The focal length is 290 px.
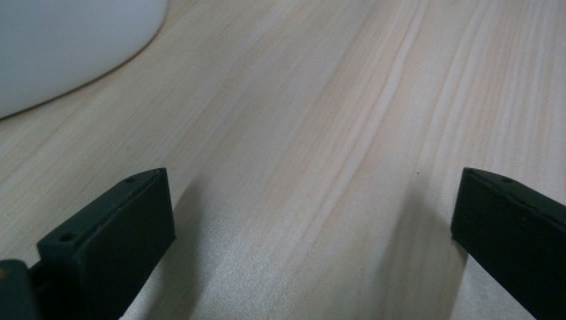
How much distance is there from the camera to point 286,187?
106 mm

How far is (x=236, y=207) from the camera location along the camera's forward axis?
0.102 metres

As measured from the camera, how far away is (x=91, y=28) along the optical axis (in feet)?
0.396

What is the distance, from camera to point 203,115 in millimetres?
120

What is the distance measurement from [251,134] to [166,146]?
0.034 m

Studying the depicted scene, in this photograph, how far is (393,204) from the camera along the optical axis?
0.340 feet

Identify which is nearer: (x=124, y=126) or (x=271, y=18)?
(x=124, y=126)

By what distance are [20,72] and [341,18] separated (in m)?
0.143

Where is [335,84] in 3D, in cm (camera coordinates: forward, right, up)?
(12.9, 2.3, 3.4)

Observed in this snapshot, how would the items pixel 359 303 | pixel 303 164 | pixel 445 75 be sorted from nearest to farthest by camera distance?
pixel 359 303 → pixel 303 164 → pixel 445 75

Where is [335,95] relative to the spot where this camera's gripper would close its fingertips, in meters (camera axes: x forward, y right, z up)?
(0.012, 0.013, 0.036)

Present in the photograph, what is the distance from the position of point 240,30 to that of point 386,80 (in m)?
0.075

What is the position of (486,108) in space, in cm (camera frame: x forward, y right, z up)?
(12.4, 8.7, 2.2)

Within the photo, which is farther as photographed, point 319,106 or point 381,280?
point 319,106

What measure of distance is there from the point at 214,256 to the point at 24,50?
111mm

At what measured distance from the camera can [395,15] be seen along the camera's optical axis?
0.493ft

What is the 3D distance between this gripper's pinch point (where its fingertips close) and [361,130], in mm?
30

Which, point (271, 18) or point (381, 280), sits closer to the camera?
point (381, 280)

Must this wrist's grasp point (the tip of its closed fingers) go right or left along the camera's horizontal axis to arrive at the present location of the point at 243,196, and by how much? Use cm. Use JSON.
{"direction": "left", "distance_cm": 2.4}

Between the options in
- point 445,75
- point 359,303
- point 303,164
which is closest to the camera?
point 359,303

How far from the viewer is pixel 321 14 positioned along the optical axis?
150mm

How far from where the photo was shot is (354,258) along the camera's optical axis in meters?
0.095

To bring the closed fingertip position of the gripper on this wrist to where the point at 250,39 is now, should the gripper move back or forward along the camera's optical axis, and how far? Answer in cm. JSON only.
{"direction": "forward", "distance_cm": 2.7}

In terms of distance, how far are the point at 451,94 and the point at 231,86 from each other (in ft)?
0.319

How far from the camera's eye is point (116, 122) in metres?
0.118

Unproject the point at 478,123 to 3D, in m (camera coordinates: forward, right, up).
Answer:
(0.120, 0.082, 0.015)
